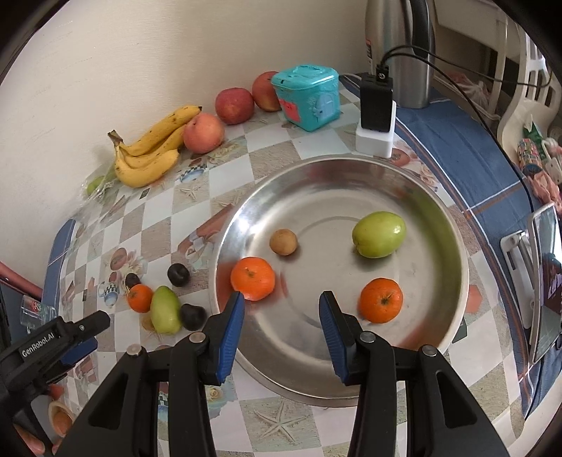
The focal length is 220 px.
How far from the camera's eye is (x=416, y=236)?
0.184m

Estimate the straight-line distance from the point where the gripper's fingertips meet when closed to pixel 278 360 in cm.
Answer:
7.1

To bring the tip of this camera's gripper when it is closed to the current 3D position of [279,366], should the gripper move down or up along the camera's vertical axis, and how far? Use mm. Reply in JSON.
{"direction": "down", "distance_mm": 65}

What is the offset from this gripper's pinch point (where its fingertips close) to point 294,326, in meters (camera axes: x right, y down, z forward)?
(0.012, 0.039, 0.054)

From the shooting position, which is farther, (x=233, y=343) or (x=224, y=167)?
(x=224, y=167)

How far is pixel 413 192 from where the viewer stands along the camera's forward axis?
18.2 cm

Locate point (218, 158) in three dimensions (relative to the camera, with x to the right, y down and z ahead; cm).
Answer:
(-9.8, -13.2, 31.5)

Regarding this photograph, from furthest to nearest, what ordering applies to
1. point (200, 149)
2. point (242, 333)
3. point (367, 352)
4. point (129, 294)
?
point (200, 149) > point (129, 294) > point (242, 333) > point (367, 352)

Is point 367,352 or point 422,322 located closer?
point 367,352

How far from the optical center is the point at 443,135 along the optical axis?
0.754ft

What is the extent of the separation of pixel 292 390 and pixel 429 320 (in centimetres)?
12.7

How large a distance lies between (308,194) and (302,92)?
0.140 metres

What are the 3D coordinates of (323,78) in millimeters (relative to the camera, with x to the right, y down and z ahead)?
(57, -215, 220)

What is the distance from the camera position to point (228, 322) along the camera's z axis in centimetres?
8.9

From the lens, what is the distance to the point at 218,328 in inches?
3.32

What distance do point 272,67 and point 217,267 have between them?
41.2cm

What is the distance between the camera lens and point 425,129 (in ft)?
0.796

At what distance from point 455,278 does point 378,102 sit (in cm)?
19.4

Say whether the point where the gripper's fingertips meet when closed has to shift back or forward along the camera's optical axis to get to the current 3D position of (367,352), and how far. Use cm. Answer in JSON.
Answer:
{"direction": "back", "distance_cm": 6.4}

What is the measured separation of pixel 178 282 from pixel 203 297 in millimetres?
33

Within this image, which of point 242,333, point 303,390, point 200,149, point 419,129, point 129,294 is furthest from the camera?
point 200,149

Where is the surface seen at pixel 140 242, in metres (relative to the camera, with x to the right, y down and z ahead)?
(-0.217, 0.000, 0.286)

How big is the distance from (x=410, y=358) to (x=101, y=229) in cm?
52.1

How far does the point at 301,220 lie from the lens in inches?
8.96

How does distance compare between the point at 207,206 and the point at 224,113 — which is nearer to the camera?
the point at 207,206

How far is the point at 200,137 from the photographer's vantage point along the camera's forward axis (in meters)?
0.297

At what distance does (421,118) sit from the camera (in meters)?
0.255
